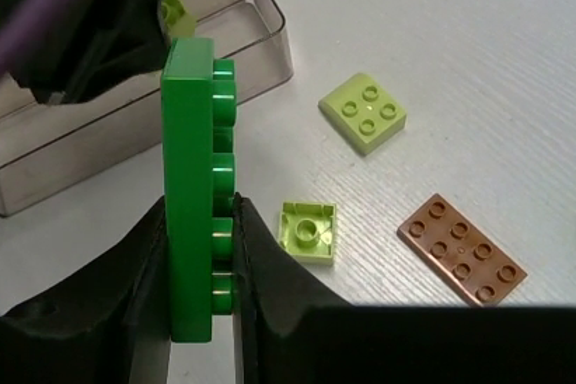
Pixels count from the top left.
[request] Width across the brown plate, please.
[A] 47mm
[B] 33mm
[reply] B
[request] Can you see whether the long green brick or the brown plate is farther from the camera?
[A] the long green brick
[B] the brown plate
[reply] B
